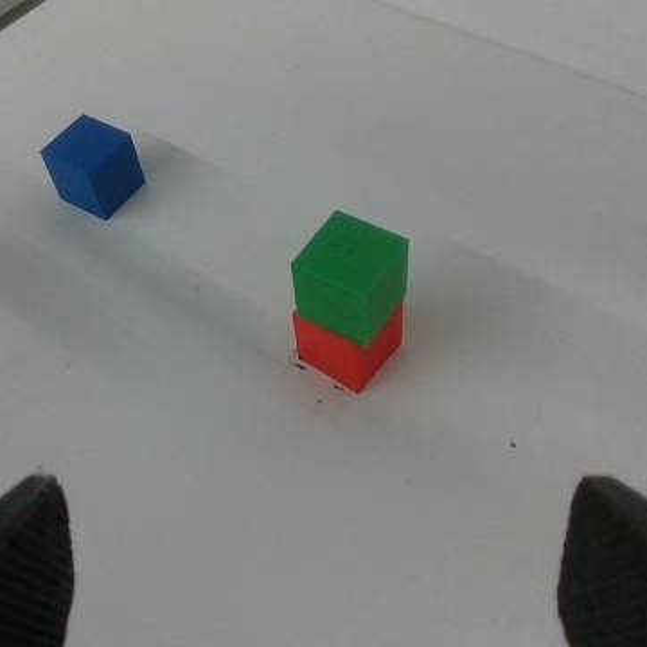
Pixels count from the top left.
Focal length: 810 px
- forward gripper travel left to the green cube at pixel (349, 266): 33.5 centimetres
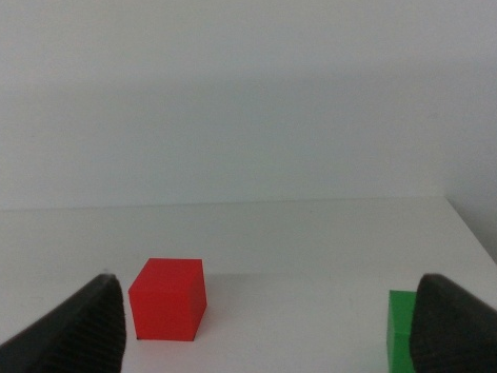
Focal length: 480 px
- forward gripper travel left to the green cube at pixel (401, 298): 19.8 centimetres
